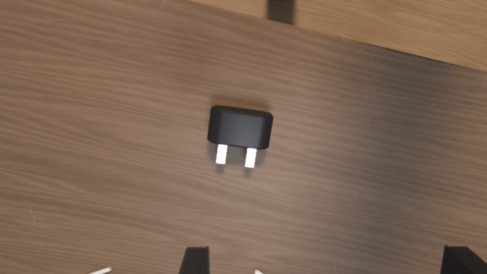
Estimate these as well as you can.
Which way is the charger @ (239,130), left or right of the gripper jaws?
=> The lateral correction needed for the charger @ (239,130) is to the left.
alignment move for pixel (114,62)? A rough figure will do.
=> You point straight at pixel (114,62) after moving 126 mm left and 75 mm up.
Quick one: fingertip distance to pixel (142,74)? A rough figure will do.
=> From the fingertips, the distance to pixel (142,74) comes to 186 mm.
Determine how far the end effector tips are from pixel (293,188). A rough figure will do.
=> Pixel (293,188) sits 143 mm from the gripper's fingertips.
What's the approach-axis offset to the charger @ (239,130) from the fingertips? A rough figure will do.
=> The remaining forward travel before the fingers are even with the charger @ (239,130) is 115 mm.
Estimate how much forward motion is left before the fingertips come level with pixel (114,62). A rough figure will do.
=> The along-axis distance from the fingertips to pixel (114,62) works out to 137 mm.
